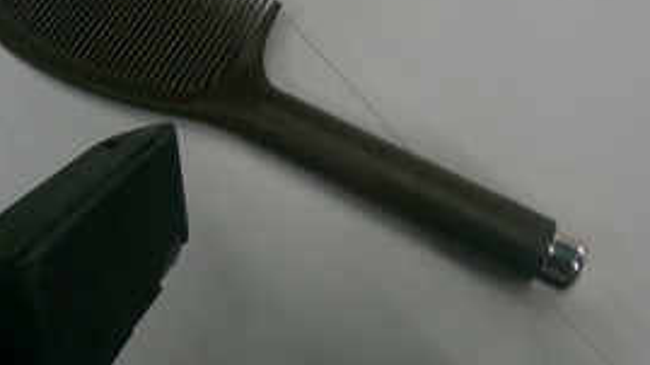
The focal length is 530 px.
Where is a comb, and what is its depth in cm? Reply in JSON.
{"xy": [136, 27], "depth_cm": 16.9}
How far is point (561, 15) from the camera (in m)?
0.173
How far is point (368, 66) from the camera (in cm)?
17.1
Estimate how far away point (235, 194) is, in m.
0.161
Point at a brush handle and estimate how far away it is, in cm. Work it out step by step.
Pixel: (506, 235)
Edges: (240, 105), (579, 272)
Size in the image = sqrt((579 - 240)^2 + (272 - 105)^2) = 378 px
Physical size ≈ 10.4 cm
Distance = focal length * physical size / size in the image = 530 * 10.4 / 378 = 14.6 cm
